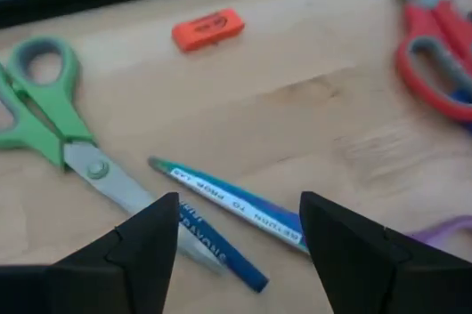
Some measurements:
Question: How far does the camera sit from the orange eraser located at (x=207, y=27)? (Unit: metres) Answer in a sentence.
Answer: The distance from the camera to the orange eraser located at (x=207, y=27) is 0.196 metres.

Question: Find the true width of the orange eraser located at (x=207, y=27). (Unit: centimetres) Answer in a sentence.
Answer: Edge to edge, the orange eraser located at (x=207, y=27) spans 2.1 centimetres.

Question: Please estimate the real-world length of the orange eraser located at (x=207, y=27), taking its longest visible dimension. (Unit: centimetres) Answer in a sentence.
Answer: The true length of the orange eraser located at (x=207, y=27), not its pixel size, is 4.9 centimetres.

